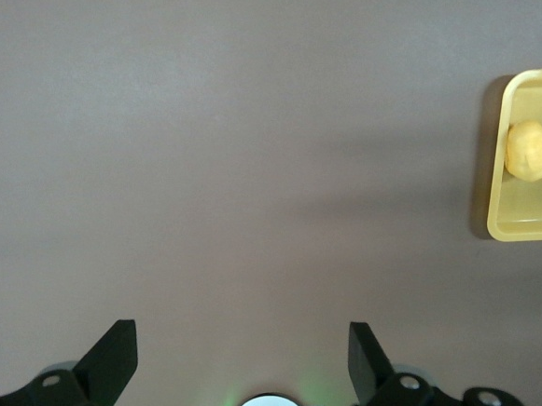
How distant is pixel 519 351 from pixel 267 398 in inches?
18.36

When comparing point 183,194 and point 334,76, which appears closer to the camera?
point 334,76

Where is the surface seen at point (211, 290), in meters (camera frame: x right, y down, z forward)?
(-0.103, 0.153, 0.621)

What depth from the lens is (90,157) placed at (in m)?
0.567

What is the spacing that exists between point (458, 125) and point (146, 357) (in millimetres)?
662

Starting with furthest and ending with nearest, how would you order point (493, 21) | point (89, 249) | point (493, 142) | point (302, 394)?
1. point (302, 394)
2. point (89, 249)
3. point (493, 142)
4. point (493, 21)

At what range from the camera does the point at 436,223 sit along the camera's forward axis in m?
0.596

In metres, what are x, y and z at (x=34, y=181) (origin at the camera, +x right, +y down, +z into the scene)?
(-0.382, -0.035, 0.575)

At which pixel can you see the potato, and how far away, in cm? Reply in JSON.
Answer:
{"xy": [529, 150], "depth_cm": 53.3}

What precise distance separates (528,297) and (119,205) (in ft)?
2.344

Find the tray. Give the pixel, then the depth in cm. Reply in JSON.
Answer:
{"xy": [496, 225], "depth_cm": 58.7}

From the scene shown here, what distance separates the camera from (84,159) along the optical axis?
568mm

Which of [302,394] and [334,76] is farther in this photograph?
[302,394]

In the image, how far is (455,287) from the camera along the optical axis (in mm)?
622

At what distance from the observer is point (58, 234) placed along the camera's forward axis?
59.6 centimetres

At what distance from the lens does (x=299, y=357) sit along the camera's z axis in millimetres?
653

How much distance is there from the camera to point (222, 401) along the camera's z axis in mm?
675

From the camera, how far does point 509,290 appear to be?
624 mm

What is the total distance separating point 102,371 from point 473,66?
61.0 centimetres
